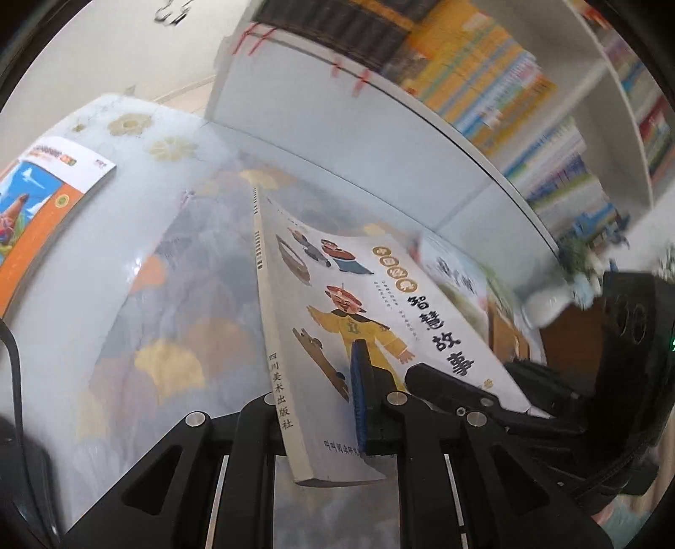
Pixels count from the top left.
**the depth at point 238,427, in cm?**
6.4 cm

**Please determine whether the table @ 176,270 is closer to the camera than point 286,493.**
no

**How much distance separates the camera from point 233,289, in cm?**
22.8 cm

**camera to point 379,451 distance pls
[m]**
0.066 m

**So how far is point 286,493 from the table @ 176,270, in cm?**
21.0 cm

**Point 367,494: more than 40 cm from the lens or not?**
no

